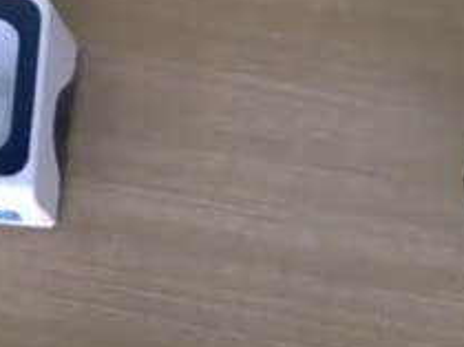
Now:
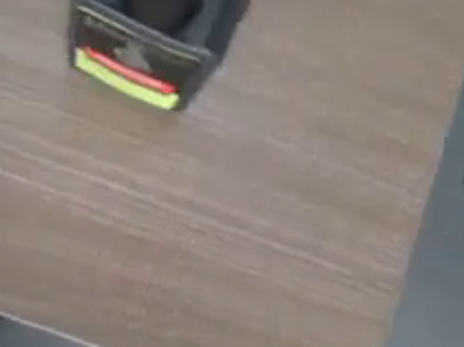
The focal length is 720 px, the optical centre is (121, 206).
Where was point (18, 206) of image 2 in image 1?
out of view
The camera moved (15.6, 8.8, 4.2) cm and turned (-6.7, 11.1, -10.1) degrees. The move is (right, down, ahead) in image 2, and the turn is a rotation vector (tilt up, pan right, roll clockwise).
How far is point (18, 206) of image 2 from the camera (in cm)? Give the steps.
In image 1: out of view, so can't triangulate
Estimated depth: about 35.8 cm
